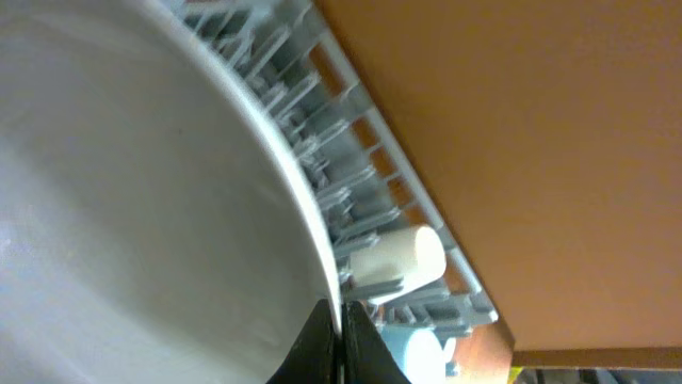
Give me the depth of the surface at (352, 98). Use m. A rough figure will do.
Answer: 0.40 m.
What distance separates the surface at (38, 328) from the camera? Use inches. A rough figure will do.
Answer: 6 in.
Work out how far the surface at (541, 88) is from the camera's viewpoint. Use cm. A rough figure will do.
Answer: 40 cm.
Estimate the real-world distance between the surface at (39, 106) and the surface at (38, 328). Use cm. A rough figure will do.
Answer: 10 cm.
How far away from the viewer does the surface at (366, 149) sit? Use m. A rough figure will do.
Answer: 0.42 m.
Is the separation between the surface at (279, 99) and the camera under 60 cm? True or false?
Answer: True.
